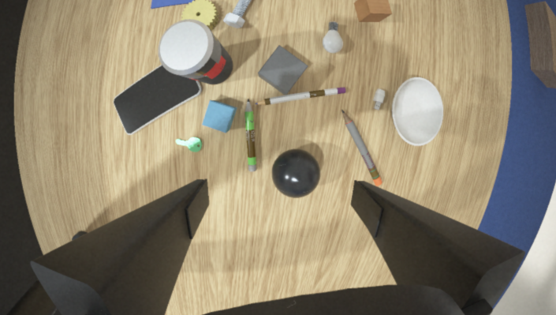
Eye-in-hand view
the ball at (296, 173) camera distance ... 27.5 centimeters
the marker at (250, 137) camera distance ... 31.5 centimeters
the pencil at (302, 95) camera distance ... 30.9 centimeters
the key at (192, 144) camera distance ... 32.0 centimeters
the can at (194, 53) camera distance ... 17.2 centimeters
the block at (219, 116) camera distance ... 28.4 centimeters
